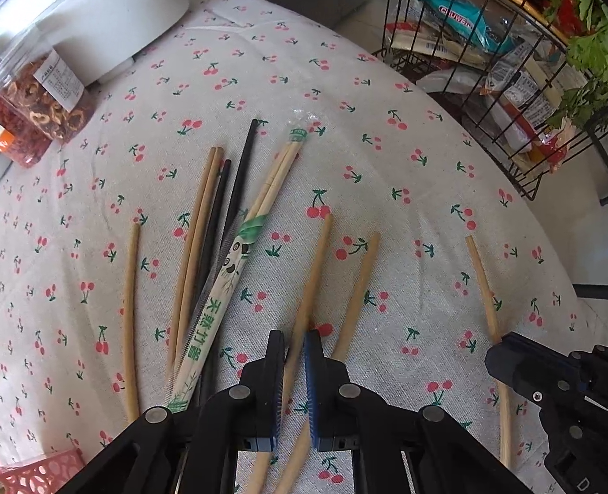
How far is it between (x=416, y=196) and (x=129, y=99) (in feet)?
0.78

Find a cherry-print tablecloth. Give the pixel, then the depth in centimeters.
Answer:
(392,117), 16.3 centimeters

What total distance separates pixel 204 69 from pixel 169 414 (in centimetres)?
23.5

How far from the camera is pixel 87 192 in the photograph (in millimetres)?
149

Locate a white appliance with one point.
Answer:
[96, 20]

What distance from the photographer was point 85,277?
0.13 m

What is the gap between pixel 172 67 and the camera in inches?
7.22

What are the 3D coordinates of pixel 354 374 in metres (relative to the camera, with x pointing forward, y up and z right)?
(0.120, -0.061, 0.025)

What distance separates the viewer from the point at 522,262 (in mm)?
131

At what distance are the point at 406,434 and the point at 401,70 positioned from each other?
0.41 metres

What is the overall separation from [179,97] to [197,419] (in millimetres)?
209

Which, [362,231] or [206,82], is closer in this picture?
[362,231]

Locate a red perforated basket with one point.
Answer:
(25, 489)

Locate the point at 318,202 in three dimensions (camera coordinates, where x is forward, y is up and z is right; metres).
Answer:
(0.145, 0.024, 0.008)

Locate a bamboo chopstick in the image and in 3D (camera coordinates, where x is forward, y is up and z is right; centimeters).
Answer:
[315,268], at (13.5, -1.1, 0.6)

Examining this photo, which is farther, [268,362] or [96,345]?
[96,345]

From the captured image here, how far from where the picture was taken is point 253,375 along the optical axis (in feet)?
0.28

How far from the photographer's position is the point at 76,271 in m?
0.13

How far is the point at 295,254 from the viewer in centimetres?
13.7

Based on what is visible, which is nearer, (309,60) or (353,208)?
(353,208)

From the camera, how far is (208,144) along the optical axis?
0.518 ft
